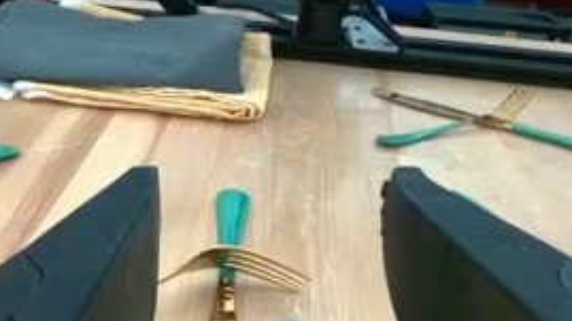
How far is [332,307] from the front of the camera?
1.278ft

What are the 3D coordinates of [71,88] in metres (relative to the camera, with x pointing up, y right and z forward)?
(0.064, -0.192, 0.592)

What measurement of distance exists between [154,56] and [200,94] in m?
0.065

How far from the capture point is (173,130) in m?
0.564

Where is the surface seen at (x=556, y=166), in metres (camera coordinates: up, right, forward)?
(-0.003, 0.213, 0.582)

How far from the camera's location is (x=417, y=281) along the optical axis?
97 millimetres

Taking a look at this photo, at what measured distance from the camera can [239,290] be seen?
391 mm

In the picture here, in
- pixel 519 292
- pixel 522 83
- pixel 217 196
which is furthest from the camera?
pixel 522 83

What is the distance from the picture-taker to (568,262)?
0.082 meters

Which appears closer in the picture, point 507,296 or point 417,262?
point 507,296

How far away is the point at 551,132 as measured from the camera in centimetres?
63.1

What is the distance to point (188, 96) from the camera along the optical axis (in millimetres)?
593

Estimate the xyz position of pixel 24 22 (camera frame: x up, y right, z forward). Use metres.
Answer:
(0.136, -0.261, 0.647)

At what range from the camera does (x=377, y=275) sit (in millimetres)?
422

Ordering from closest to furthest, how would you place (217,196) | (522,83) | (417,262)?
(417,262) < (217,196) < (522,83)

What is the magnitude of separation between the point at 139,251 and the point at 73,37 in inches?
23.48

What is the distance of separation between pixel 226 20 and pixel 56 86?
0.185 metres

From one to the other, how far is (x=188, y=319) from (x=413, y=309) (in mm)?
281

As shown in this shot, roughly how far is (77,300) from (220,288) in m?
0.322

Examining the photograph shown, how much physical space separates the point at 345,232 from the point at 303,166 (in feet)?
0.291

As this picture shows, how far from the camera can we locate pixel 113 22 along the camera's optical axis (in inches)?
26.68

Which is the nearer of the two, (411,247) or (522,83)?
(411,247)

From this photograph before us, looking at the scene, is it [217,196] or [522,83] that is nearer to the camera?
[217,196]
